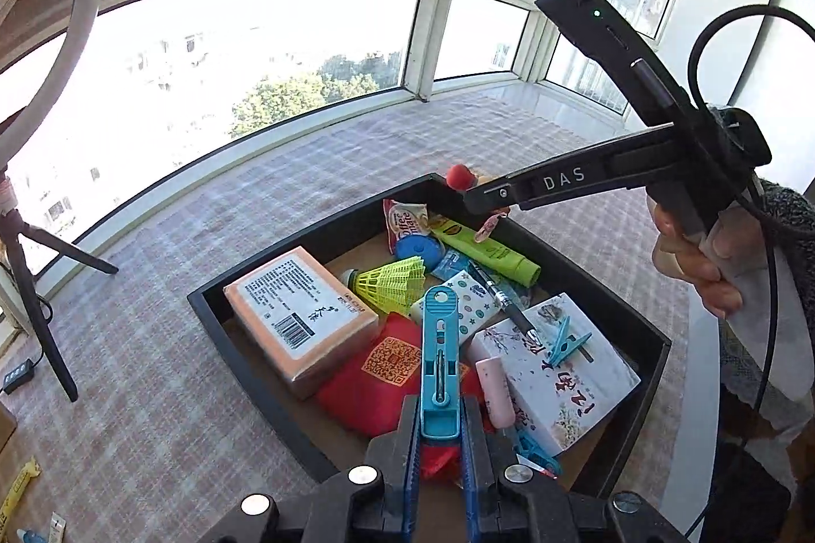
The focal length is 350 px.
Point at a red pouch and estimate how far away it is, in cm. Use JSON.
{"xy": [362, 396], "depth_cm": 24.1}
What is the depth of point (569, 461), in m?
0.270
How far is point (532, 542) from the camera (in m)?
0.056
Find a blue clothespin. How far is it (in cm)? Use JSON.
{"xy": [439, 406], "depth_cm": 10.5}
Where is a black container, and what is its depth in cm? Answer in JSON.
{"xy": [640, 342], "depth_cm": 33.9}
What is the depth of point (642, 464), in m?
0.278
